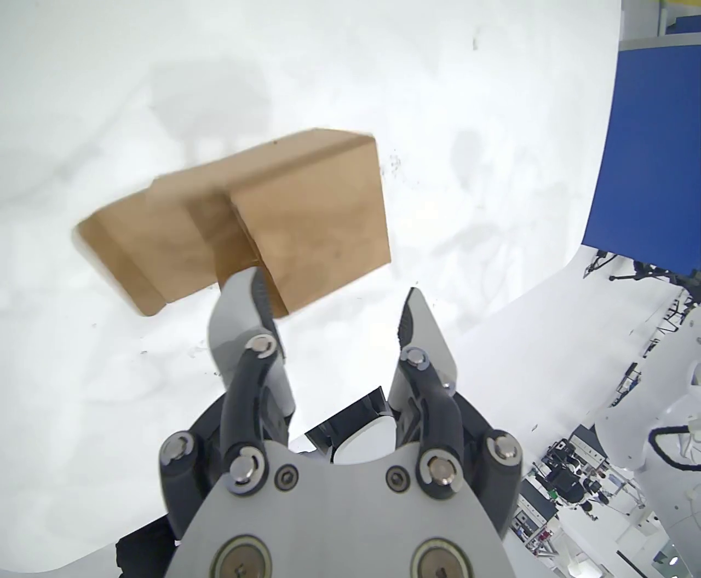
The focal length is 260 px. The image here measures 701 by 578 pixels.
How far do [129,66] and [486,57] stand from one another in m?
0.297

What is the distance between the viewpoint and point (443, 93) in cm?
23.3

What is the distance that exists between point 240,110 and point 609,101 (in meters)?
0.525

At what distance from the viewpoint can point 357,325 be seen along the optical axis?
0.309 m

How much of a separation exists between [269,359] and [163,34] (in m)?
0.201

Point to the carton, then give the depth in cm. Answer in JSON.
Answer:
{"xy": [305, 220], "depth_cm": 13.6}

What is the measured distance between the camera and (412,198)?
0.878 ft

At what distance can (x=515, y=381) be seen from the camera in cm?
274.1

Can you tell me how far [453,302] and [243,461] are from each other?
366 mm

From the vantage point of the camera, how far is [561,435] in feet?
15.906

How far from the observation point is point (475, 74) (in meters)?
0.238

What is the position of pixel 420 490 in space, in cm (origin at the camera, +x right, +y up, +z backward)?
(1.8, -4.4, -5.7)

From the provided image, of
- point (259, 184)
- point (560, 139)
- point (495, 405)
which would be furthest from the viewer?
point (495, 405)

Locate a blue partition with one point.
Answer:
(645,154)

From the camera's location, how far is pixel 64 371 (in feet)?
0.625

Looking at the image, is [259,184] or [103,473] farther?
[103,473]

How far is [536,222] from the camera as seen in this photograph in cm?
38.4

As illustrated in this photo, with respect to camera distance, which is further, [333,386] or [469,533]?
[333,386]

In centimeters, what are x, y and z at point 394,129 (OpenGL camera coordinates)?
(4.8, 14.8, -22.9)
